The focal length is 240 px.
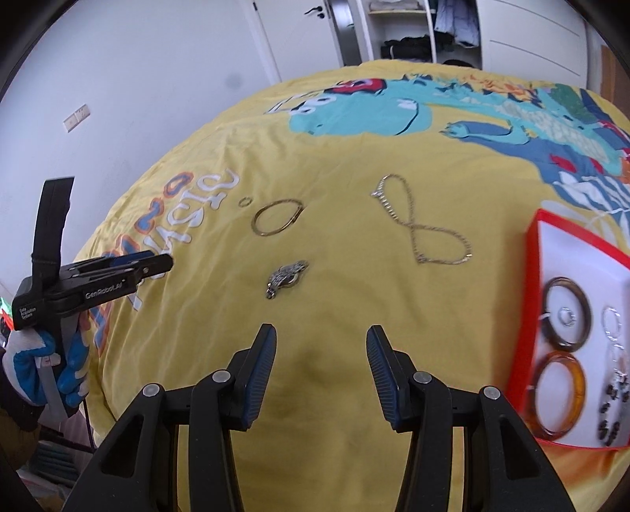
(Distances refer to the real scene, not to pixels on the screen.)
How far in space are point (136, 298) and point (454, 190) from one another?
1.408ft

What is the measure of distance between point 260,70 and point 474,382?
2.573m

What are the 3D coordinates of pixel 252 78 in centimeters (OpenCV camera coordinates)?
(-61.8, -172.6, 164.3)

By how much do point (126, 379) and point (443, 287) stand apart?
34.7 centimetres

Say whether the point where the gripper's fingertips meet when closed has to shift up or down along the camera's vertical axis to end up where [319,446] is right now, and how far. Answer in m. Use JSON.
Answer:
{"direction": "down", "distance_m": 0.088}

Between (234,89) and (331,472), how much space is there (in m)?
2.279

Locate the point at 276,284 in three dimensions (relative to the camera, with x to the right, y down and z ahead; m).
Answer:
(-0.042, 0.015, 0.232)

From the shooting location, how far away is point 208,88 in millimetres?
1313

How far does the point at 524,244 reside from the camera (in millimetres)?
183

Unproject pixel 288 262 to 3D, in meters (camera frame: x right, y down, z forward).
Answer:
(-0.033, -0.007, 0.245)

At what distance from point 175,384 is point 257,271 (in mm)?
144

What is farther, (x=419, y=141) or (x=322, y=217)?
(x=419, y=141)

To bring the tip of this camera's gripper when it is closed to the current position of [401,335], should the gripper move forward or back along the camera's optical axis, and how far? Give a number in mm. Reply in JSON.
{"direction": "forward", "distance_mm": 46}

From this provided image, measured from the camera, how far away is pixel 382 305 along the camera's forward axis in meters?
0.195

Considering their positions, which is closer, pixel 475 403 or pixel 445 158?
pixel 475 403

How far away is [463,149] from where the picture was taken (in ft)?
0.943

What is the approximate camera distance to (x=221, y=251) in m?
0.275

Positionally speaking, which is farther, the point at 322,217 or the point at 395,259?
the point at 322,217

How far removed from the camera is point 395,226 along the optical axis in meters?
0.241

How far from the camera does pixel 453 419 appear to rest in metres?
0.061

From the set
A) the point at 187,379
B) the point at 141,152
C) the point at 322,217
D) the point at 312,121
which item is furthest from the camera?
the point at 141,152

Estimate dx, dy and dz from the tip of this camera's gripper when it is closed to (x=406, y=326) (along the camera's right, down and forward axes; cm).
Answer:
(6.6, 0.8, 4.9)

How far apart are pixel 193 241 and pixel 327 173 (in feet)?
0.676

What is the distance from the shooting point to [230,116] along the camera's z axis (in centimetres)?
68.7

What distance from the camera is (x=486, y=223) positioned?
0.211 m

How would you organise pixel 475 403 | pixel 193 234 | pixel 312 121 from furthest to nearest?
pixel 312 121 > pixel 193 234 > pixel 475 403

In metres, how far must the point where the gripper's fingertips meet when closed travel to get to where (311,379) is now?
0.063
